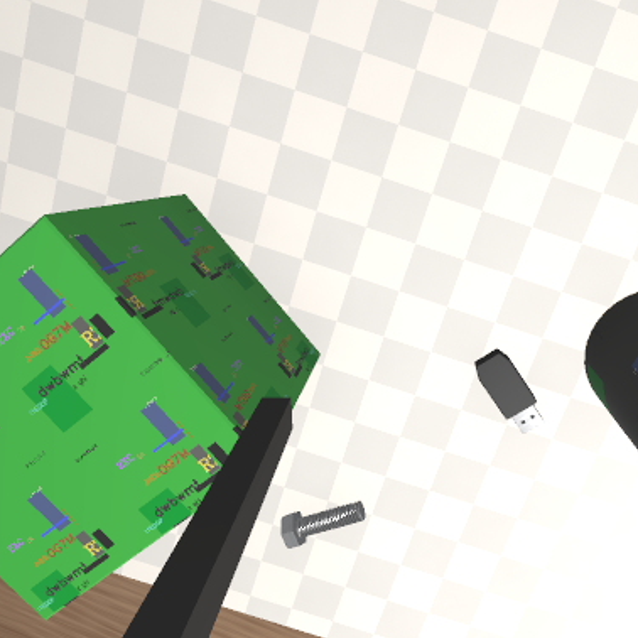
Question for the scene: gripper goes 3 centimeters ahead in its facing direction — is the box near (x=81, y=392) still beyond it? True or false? false
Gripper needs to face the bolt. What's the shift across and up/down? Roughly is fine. left: 6 centimeters, down: 11 centimeters
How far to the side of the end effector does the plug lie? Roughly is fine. right: 3 centimeters
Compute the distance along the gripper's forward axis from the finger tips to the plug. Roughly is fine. roughly 10 centimeters
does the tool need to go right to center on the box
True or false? false
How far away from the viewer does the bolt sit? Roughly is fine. roughly 27 centimeters
